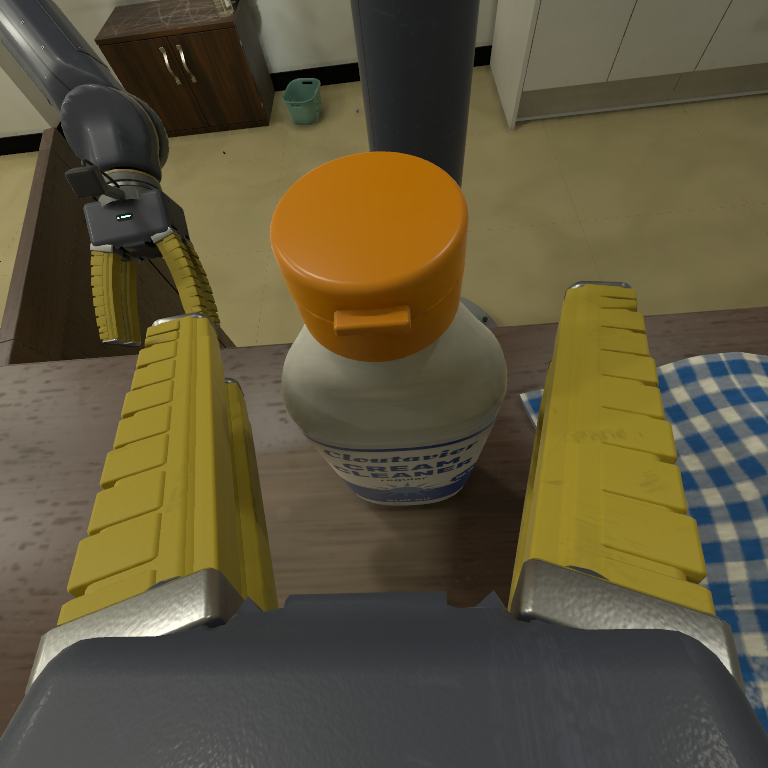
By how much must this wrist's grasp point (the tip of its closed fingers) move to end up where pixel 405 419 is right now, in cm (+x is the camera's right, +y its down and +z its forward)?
(0.6, 2.5, -3.0)

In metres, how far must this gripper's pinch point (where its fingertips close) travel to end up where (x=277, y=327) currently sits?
1.26

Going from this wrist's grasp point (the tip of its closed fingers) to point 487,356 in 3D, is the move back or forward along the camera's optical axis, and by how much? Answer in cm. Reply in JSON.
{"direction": "back", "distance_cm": 3.2}

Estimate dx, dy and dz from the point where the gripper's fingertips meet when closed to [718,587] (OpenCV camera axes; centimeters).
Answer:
(19.0, 13.1, 7.0)

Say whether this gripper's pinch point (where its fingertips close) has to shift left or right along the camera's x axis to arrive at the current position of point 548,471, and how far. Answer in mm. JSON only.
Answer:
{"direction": "right", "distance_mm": 30}

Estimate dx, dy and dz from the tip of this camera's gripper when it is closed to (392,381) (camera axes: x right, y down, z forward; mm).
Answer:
(1, 14, -50)

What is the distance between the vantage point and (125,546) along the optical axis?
0.216ft

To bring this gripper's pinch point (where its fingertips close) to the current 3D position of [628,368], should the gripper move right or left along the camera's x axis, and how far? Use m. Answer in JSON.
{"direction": "right", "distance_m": 0.056}

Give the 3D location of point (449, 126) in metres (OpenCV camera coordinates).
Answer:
(0.088, -0.346, 0.509)

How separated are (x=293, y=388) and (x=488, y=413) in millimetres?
64

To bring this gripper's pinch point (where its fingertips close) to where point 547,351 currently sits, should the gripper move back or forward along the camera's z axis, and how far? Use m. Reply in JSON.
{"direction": "forward", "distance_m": 0.151}

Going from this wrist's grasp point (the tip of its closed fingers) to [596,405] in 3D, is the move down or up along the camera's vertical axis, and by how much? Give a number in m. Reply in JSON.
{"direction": "down", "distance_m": 0.019}

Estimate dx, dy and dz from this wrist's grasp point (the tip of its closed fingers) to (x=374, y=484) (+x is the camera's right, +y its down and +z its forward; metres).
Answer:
(-0.006, 0.065, 0.044)

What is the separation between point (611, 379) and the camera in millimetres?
87

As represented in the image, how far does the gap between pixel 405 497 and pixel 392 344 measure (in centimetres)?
16.0

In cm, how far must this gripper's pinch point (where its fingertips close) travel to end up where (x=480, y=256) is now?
137.2

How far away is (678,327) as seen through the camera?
0.30 m

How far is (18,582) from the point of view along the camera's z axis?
256mm

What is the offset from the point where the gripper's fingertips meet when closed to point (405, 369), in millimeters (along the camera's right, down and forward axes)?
(4, 11, -52)

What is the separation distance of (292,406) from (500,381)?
0.07m
